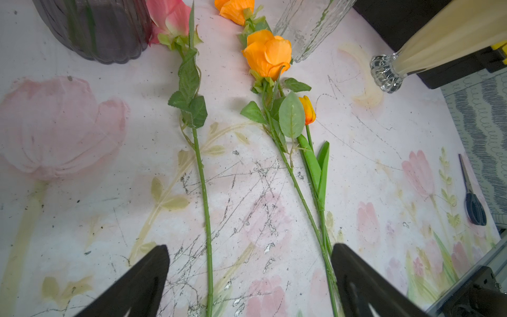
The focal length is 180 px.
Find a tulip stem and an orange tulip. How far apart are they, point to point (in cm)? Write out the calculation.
Tulip stem: at (194, 130), depth ≈ 22.8 cm
Orange tulip: at (268, 51), depth ≈ 24.1 cm
Difference across the image ≈ 14.0 cm
Depth difference = 24.1 - 22.8 = 1.3 cm
Distance = sqrt(difference across the image^2 + depth difference^2) = sqrt(14.0^2 + 1.3^2) = 14.1 cm
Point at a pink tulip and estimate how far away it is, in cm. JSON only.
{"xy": [418, 173], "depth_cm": 39.9}
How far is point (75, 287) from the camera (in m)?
0.167
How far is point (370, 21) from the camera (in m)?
0.457
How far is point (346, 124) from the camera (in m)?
0.350
